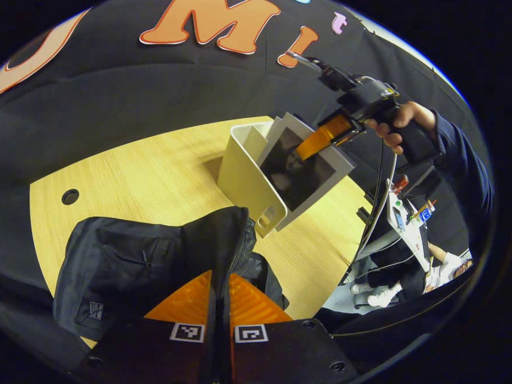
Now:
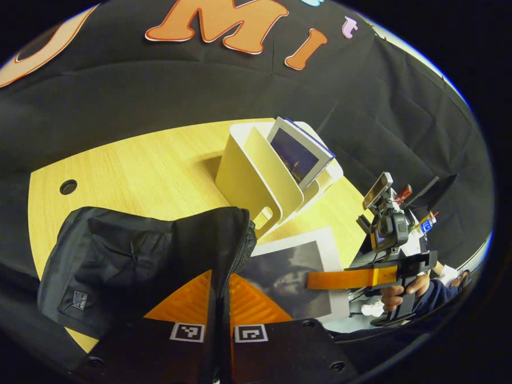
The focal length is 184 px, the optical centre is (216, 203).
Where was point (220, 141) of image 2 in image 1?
[219, 142]
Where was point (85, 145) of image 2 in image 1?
[83, 153]
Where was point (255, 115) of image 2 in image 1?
[249, 114]
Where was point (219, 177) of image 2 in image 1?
[221, 178]
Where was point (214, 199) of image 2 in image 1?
[217, 200]
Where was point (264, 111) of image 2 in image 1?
[259, 110]
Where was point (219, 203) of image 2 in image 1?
[223, 204]
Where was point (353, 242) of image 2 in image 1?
[354, 234]
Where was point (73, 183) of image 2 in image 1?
[75, 192]
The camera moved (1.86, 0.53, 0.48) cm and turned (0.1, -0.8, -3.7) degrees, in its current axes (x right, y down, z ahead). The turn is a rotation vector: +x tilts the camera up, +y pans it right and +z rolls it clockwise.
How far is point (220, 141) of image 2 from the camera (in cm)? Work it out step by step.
Same point in image 1: (219, 142)
Lens distortion: too large to triangulate
Depth by eye ≈ 64.4 cm
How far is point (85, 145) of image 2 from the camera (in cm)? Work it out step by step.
Same point in image 1: (83, 153)
Lens distortion: too large to triangulate
Depth by eye ≈ 45.2 cm
